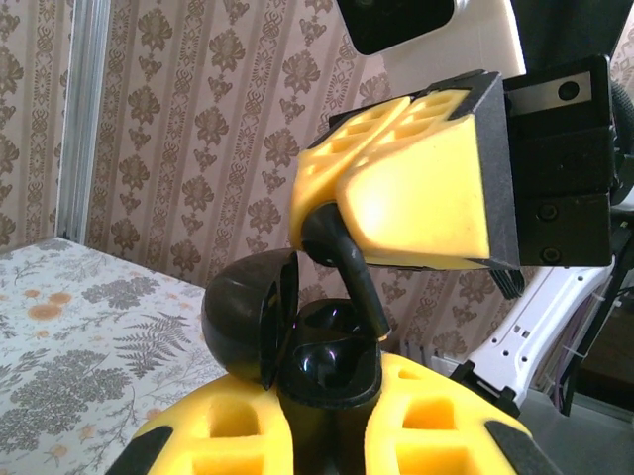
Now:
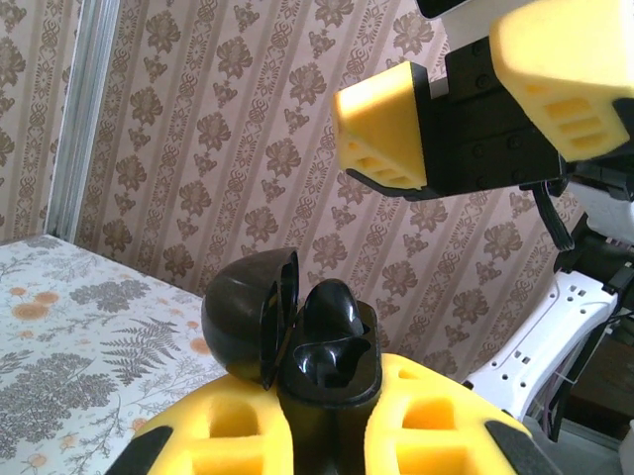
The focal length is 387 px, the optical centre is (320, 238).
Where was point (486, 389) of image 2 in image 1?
[488, 367]
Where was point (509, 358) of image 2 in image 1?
[509, 333]
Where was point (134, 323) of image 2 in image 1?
[145, 318]
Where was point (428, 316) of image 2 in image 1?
[435, 297]
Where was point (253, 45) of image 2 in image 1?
[244, 36]
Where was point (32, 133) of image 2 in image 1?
[35, 139]
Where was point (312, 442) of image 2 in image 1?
on the gripper
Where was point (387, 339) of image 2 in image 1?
[396, 323]
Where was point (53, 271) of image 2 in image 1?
[65, 272]
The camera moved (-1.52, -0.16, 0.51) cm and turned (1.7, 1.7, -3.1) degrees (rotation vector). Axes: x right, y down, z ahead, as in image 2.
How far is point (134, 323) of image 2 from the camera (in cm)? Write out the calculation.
Match in image 1: (145, 318)
Lens distortion: small
Corrected for the turn = (145, 318) rotated by (-1.7, -1.7, 3.1) degrees = (125, 321)
Parallax in x = 125 - 134 = -9 px, too small to triangulate
Depth ≈ 58.1 cm
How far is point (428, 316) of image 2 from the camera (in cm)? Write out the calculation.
Match in image 1: (435, 297)
Lens distortion: small
Corrected for the turn = (435, 297) rotated by (-1.7, -1.7, 3.1) degrees = (420, 314)
Parallax in x = 420 - 428 = -8 px, too small to triangulate
Depth ≈ 73.3 cm
